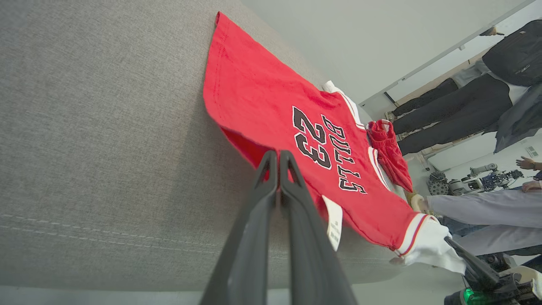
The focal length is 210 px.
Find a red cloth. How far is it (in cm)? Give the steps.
Location: (392, 161)
Endpoints: (377, 121), (401, 186)
Size in the image = sqrt((401 - 377)^2 + (186 - 121)^2) = 69 px
Real size ≈ 17.6 cm
Distance from the camera = focal length * real size / size in the image = 210 * 17.6 / 69 = 53.6 cm
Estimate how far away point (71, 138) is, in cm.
14.2
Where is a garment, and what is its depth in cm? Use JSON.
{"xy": [273, 113], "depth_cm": 28.4}
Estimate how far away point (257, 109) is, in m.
0.262
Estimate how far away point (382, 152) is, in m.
0.489
